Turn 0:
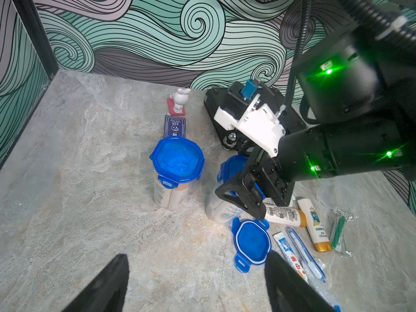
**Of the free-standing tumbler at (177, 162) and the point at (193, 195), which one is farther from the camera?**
point at (193, 195)

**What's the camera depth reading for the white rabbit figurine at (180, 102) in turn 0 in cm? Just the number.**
52

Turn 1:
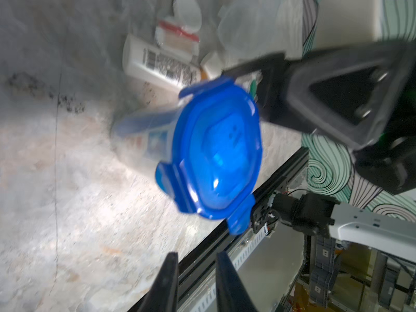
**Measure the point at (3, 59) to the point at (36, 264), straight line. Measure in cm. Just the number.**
18

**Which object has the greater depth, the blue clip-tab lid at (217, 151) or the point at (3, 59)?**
point at (3, 59)

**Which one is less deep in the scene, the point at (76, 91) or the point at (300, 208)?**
point at (76, 91)

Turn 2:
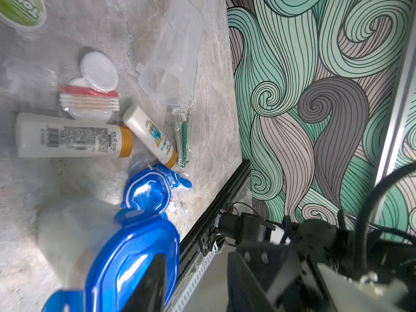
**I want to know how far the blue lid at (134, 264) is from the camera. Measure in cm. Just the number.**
12

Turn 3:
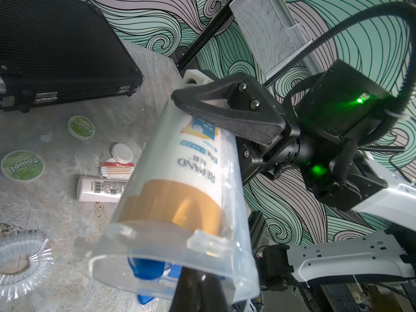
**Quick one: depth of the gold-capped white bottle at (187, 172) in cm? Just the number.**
9

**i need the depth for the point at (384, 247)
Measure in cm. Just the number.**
35

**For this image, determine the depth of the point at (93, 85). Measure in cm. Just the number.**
32

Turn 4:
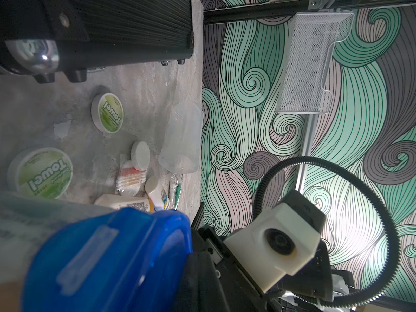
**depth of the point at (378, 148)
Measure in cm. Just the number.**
69

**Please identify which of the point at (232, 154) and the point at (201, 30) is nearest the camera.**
point at (201, 30)

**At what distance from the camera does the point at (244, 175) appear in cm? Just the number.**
80

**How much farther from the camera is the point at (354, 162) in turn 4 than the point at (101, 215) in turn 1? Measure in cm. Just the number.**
52

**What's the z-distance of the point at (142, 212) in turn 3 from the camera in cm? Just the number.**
8

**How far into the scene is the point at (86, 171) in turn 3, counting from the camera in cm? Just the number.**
30

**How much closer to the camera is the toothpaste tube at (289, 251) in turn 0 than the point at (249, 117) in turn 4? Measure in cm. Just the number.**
34

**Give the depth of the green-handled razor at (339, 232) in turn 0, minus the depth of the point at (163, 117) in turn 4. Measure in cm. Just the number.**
10

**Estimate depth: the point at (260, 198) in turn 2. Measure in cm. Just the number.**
81

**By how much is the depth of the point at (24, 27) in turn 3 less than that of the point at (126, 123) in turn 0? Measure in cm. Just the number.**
21

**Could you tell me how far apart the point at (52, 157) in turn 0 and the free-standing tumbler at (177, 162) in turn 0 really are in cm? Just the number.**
31

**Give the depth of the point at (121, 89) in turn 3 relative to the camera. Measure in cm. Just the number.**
40

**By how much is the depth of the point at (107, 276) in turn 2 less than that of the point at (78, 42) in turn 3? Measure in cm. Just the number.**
23

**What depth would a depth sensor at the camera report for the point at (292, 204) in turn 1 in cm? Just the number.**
46

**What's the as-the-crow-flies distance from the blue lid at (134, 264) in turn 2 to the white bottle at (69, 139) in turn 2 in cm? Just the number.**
14

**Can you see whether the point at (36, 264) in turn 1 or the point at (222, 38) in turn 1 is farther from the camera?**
point at (222, 38) in turn 1

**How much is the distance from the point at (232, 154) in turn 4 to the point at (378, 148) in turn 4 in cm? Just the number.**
53

